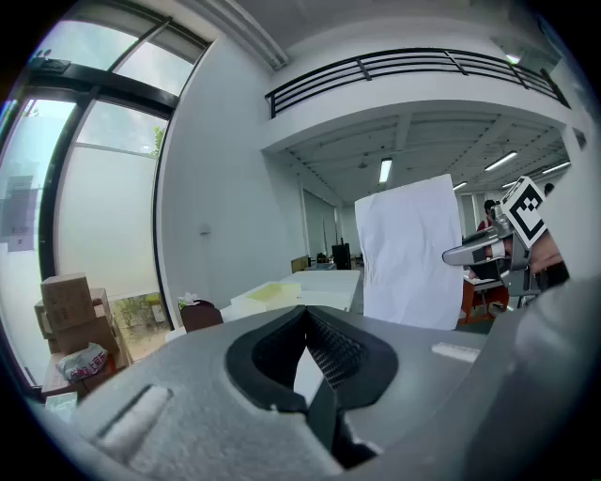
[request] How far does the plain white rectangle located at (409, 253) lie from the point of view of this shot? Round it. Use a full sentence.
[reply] Relative to the camera, the plain white rectangle located at (409, 253) sits at a depth of 23 cm.
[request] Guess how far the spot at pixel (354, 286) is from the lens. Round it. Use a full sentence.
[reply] Relative to the camera, the spot at pixel (354, 286) sits at a depth of 81 cm.
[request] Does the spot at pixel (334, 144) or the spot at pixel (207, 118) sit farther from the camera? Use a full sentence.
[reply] Looking at the spot at pixel (334, 144) and the spot at pixel (207, 118), the one further back is the spot at pixel (334, 144).
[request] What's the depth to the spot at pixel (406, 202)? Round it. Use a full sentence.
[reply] The spot at pixel (406, 202) sits 23 cm from the camera.
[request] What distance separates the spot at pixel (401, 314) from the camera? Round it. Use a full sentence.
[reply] From the viewpoint of this photo, the spot at pixel (401, 314) is 23 cm away.
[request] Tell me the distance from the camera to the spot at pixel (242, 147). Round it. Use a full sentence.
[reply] The z-distance from the camera to the spot at pixel (242, 147) is 152 cm.
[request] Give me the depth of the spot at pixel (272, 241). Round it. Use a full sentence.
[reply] Along the camera's viewing axis, the spot at pixel (272, 241) is 192 cm out.
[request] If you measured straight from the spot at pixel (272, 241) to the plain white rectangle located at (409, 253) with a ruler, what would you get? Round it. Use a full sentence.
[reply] The segment joining the spot at pixel (272, 241) and the plain white rectangle located at (409, 253) has a length of 180 cm.
